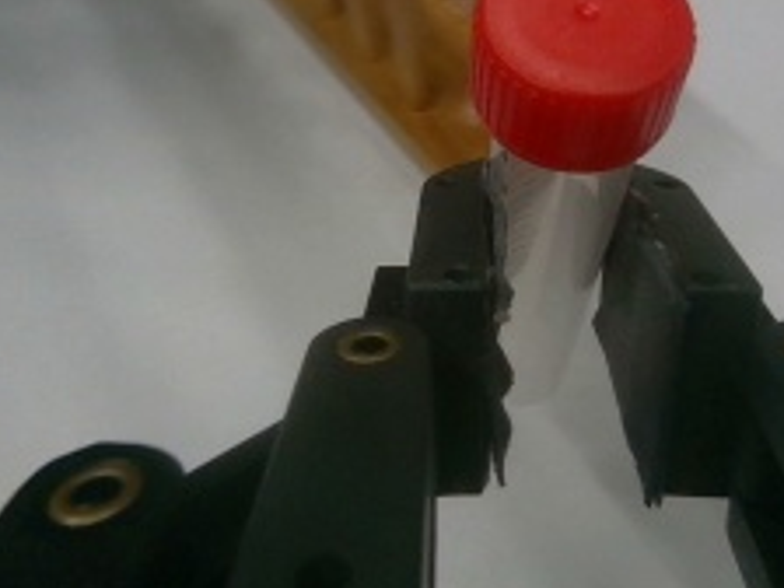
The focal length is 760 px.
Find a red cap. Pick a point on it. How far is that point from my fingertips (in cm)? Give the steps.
Where the fingertips would meet: at (534, 232), depth: about 11.2 cm
Red cap: at (582, 47), depth: about 5.6 cm
Ahead = object depth - fingertip depth = 5.6 - 11.2 = -5.6 cm
Right of the fingertips: about -0.1 cm
Down from the fingertips: about -1.7 cm
Distance = sqrt(ahead^2 + right^2 + down^2) = sqrt((-5.6)^2 + (-0.1)^2 + (-1.7)^2) = 5.9 cm
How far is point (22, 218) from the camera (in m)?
0.257
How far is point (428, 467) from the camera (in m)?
0.056
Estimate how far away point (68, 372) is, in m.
0.224
